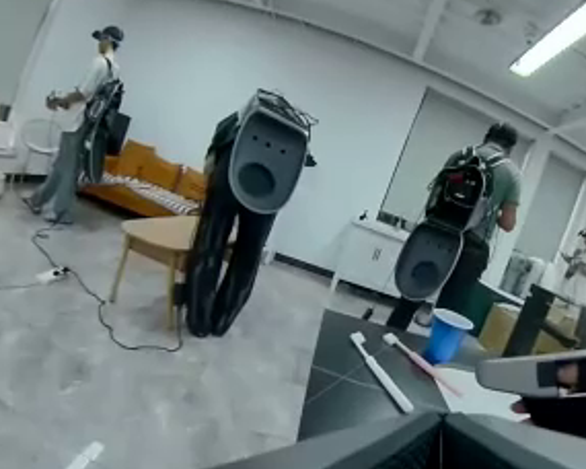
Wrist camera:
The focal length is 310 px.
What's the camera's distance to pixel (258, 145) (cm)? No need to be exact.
~148 cm.
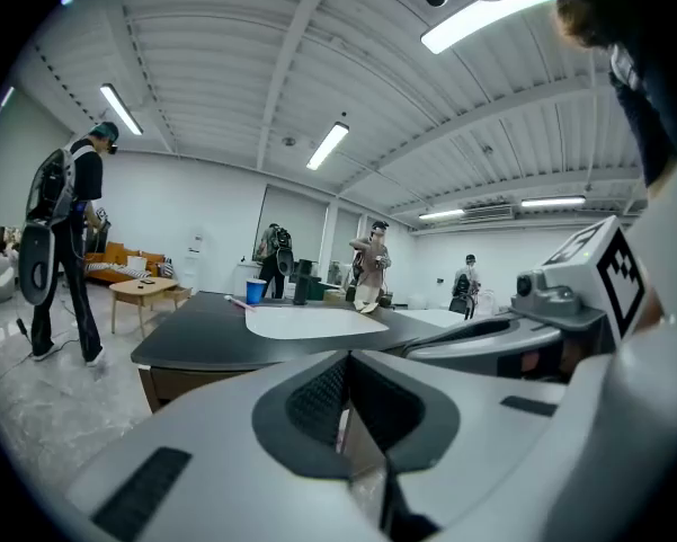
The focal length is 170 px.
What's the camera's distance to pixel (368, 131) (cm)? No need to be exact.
~201 cm.
